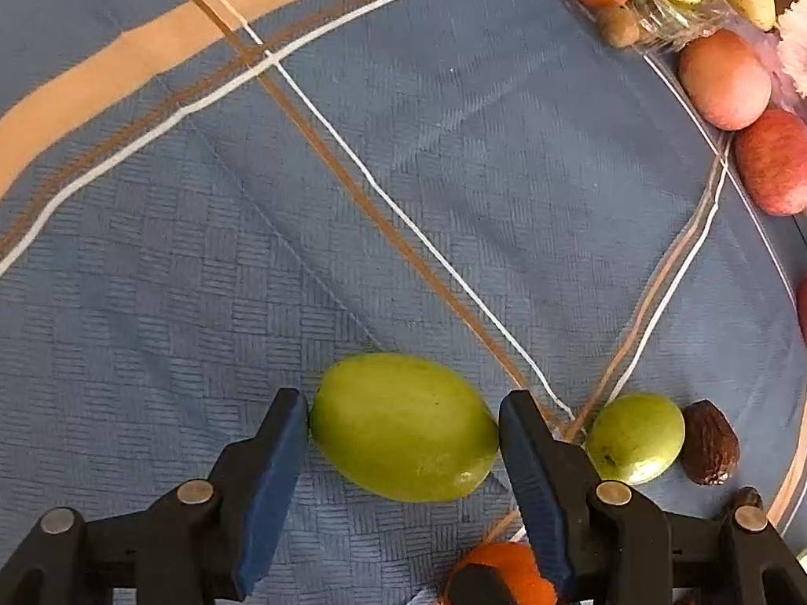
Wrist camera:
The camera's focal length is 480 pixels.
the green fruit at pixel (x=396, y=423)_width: 5 centimeters
